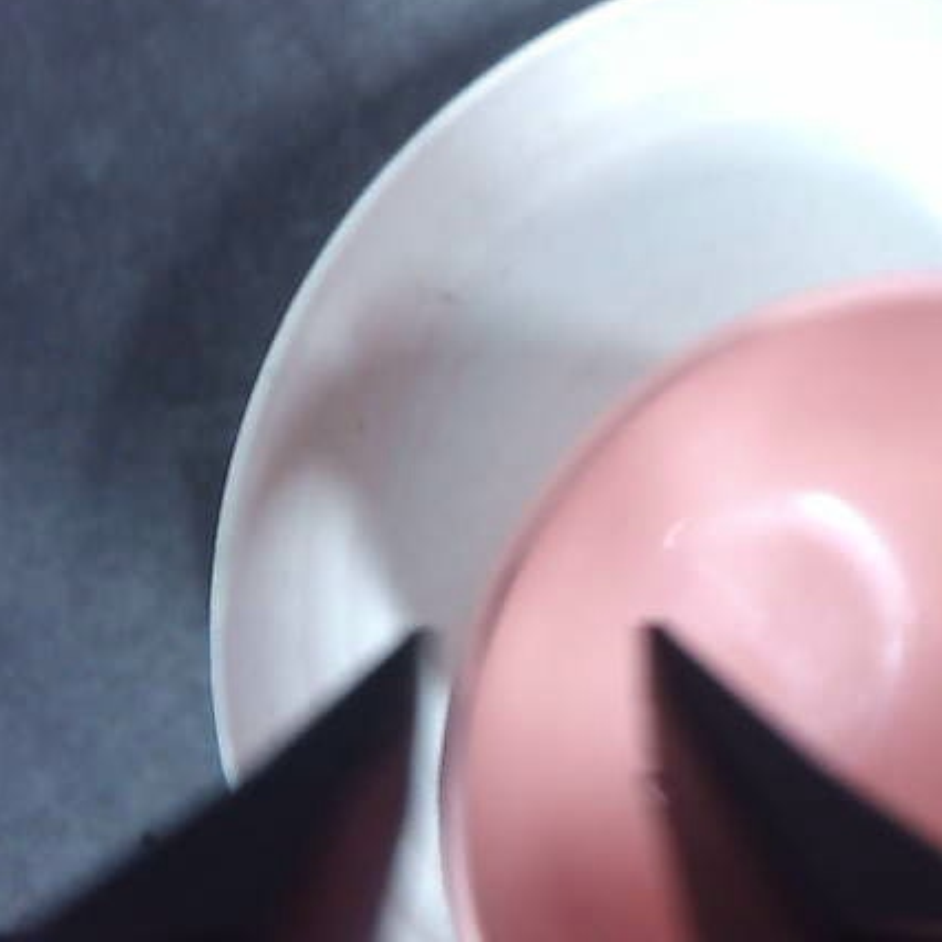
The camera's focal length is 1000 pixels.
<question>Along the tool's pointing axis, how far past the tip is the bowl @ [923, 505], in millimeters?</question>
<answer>~49 millimeters</answer>
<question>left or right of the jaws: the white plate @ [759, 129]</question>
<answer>right</answer>
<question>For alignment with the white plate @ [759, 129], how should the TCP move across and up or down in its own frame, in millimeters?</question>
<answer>37 millimeters right, 56 millimeters up</answer>
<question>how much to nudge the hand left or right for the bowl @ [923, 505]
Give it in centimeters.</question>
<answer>6.4 centimeters right</answer>
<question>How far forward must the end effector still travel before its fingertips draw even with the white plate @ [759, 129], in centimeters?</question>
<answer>~7.6 centimeters</answer>
